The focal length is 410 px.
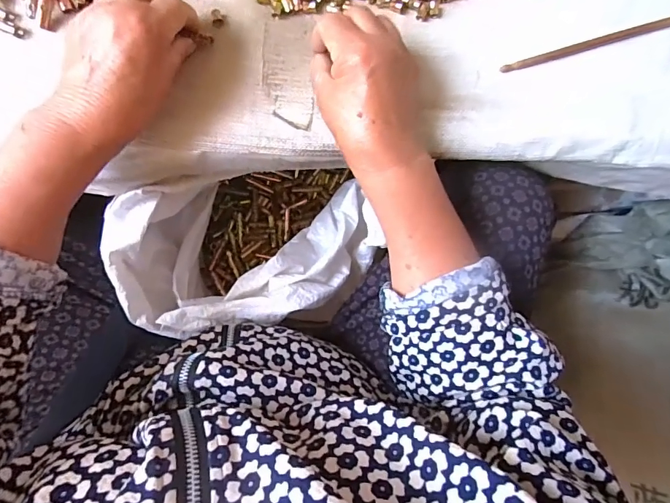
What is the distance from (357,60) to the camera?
25.6 centimetres

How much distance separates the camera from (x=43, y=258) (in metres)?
0.263

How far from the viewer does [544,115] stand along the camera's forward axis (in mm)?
330

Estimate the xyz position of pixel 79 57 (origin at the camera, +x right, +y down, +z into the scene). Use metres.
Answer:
(-0.166, -0.127, 0.257)

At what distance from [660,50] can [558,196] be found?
0.988 feet

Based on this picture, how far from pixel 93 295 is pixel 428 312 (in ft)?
1.071

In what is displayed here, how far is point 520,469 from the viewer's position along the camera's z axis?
233mm

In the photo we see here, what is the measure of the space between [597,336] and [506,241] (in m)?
0.358

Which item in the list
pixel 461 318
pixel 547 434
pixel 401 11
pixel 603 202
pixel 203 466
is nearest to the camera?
pixel 203 466

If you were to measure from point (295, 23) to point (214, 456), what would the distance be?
318mm

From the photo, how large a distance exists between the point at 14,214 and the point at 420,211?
0.254 m

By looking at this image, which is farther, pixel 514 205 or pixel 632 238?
pixel 632 238

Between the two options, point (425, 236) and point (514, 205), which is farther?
point (514, 205)

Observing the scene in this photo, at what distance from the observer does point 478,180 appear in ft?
1.183

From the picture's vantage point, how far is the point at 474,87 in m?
0.329

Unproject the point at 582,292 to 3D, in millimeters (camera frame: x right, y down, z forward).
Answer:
(357, 57, 596)

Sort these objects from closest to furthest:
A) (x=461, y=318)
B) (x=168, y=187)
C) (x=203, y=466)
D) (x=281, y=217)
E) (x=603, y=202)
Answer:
(x=203, y=466) < (x=461, y=318) < (x=168, y=187) < (x=281, y=217) < (x=603, y=202)

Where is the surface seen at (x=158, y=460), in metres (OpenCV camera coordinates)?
(-0.089, 0.104, 0.215)

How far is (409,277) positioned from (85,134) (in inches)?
9.35

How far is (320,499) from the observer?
0.661 feet

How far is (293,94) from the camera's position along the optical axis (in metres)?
0.327

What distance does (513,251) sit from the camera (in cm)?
34.5
